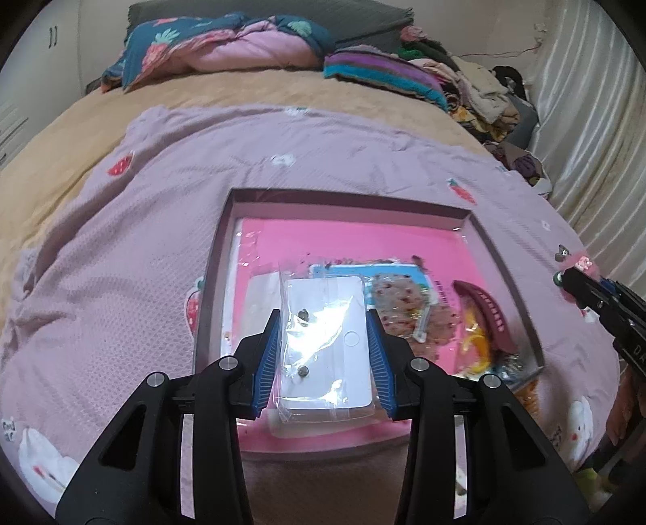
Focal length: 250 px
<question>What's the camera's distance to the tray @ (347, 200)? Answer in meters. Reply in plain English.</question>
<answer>0.263 meters from the camera.</answer>
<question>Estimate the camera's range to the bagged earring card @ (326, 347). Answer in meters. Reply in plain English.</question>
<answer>0.106 meters from the camera.</answer>
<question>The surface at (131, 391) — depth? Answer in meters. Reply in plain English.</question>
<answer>It's 0.125 meters away.</answer>
